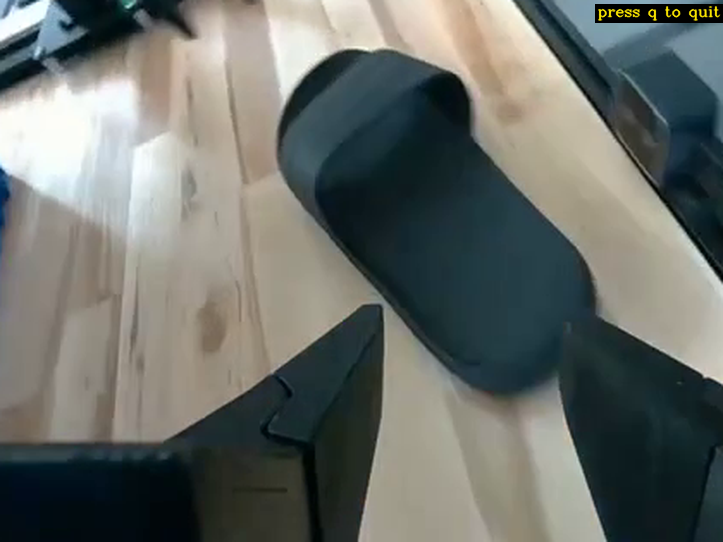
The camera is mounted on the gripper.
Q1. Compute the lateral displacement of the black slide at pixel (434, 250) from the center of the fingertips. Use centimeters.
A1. Left: 0.8 cm.

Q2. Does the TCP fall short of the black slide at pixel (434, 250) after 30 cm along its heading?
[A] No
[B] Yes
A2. A

